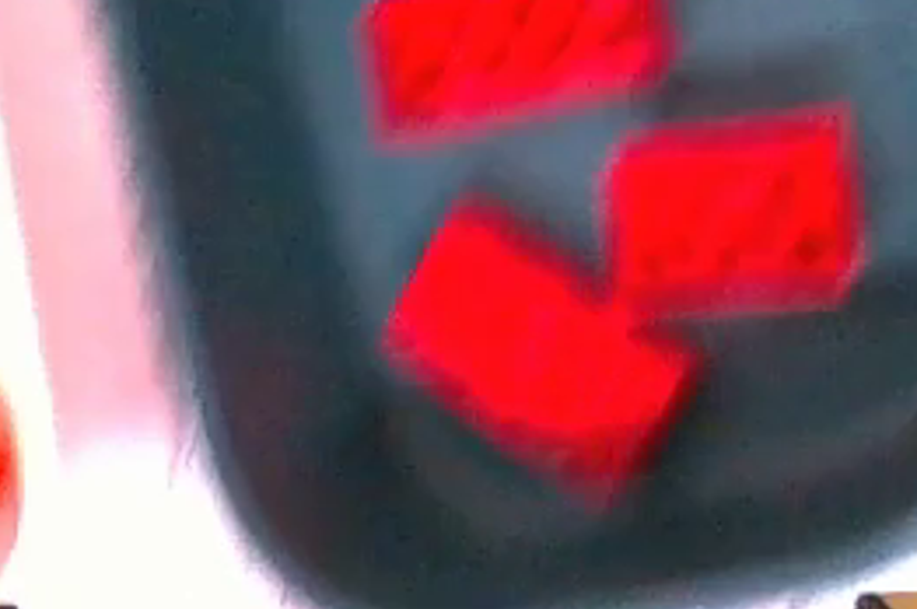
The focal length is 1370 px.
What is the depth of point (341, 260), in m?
0.334
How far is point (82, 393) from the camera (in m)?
0.319
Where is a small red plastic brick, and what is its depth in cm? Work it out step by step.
Pixel: (733, 215)
Opposite edges: (608, 231), (859, 203)
Apparent size = sqrt((859 - 608)^2 + (231 - 203)^2) = 253 px
Physical size ≈ 5.0 cm
Distance from the camera = focal length * physical size / apparent size = 1370 * 5.0 / 253 = 27.1 cm
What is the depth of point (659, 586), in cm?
23.6
